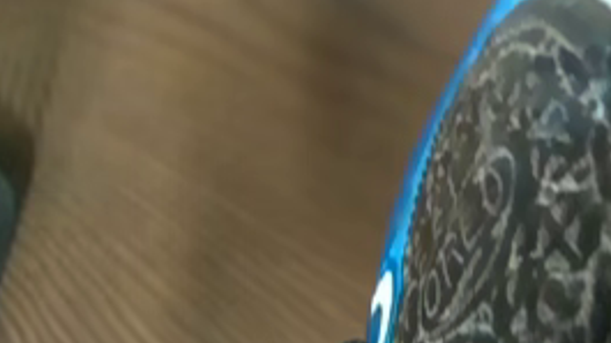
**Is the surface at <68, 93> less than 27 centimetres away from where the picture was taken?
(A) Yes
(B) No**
(B) No

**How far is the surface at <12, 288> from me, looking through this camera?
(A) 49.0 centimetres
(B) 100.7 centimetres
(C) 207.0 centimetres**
(A) 49.0 centimetres

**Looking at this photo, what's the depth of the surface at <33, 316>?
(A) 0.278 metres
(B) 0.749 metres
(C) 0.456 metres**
(C) 0.456 metres

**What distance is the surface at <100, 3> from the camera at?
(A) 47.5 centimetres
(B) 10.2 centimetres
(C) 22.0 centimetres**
(A) 47.5 centimetres

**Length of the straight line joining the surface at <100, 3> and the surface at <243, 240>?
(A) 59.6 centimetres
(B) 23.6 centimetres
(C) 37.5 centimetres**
(B) 23.6 centimetres

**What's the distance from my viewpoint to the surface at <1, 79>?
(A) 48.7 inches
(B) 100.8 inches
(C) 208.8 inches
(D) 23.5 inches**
(D) 23.5 inches

